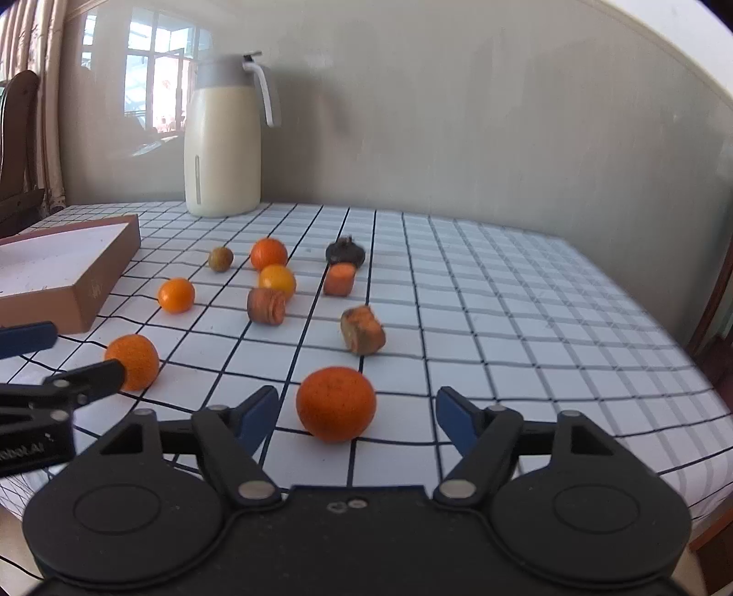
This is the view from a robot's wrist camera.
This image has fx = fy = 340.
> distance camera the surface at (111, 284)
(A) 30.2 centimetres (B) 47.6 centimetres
(A) 30.2 centimetres
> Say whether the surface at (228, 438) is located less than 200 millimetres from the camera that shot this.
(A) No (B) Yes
(B) Yes
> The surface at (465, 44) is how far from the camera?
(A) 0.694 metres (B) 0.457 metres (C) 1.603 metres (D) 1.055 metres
(B) 0.457 metres
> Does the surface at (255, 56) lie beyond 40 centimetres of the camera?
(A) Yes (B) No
(A) Yes
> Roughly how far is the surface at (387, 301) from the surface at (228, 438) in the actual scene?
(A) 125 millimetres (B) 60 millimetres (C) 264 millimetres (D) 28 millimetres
(C) 264 millimetres
